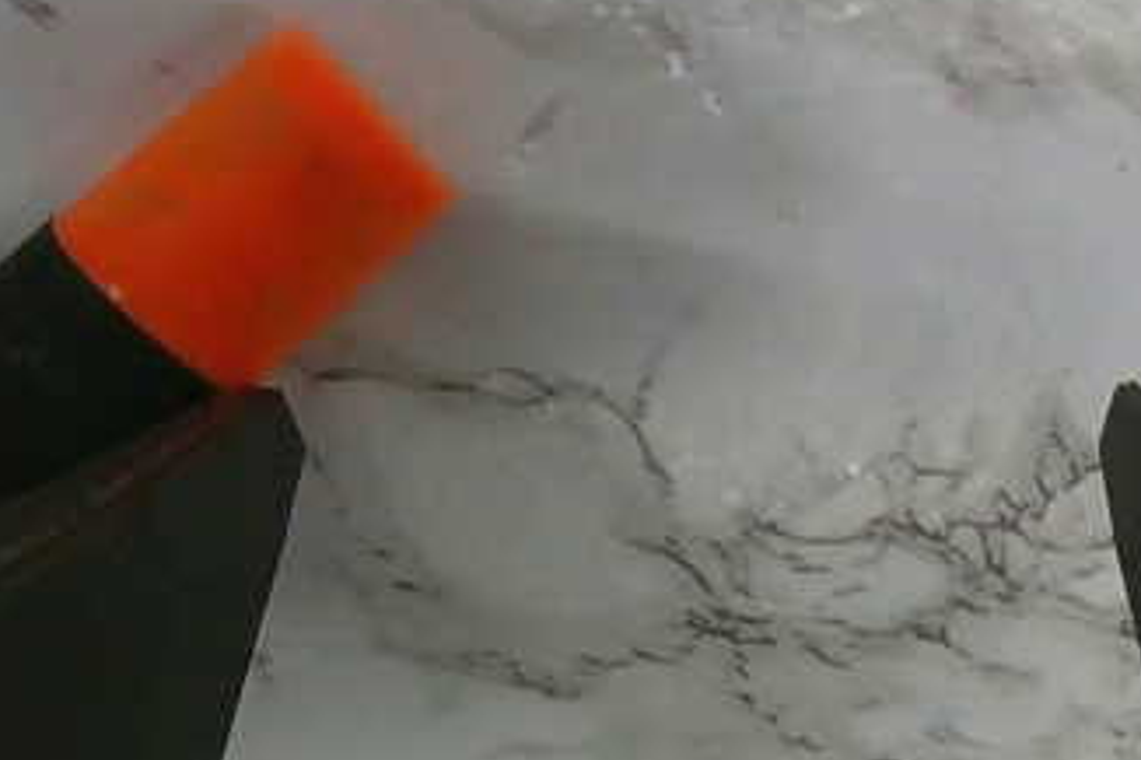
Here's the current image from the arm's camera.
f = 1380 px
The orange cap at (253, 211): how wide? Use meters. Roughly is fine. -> 0.03 m.
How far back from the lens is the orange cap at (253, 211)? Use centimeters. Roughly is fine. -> 14 cm.
